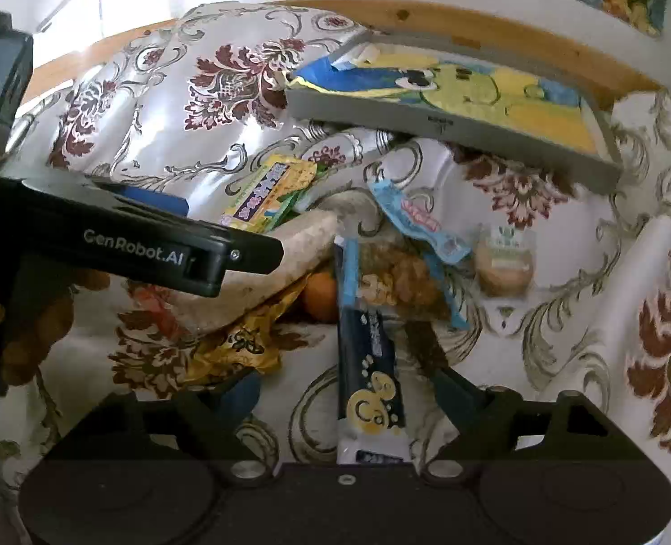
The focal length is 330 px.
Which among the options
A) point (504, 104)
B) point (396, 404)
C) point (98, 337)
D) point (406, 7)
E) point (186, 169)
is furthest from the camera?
point (406, 7)

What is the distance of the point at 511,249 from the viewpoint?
224 mm

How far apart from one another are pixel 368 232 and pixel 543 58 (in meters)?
0.42

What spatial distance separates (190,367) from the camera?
0.19m

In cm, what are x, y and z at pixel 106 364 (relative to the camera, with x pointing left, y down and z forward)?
(14.2, 5.4, 16.7)

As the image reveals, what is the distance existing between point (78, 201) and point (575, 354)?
23.4 cm

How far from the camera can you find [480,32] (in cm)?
39.1

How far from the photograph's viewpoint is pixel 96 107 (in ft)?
1.09

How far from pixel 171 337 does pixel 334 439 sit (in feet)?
0.44

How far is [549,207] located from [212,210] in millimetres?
302

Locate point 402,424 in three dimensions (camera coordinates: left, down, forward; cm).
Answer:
(-3.3, 7.4, 15.0)

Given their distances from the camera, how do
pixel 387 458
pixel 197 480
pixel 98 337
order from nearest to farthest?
1. pixel 197 480
2. pixel 387 458
3. pixel 98 337

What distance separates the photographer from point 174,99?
1.099ft

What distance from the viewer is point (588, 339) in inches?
5.90

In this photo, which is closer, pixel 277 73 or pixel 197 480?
pixel 197 480

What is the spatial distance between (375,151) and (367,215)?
88 mm

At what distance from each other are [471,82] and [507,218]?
0.836 feet

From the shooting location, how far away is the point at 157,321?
0.22 metres

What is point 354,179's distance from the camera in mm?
284

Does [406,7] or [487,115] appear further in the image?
[406,7]

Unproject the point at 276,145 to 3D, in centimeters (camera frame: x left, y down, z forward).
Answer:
(6.8, -14.8, 36.6)

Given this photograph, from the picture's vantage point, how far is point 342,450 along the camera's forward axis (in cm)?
13.0

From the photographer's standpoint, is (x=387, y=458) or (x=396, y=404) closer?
(x=387, y=458)
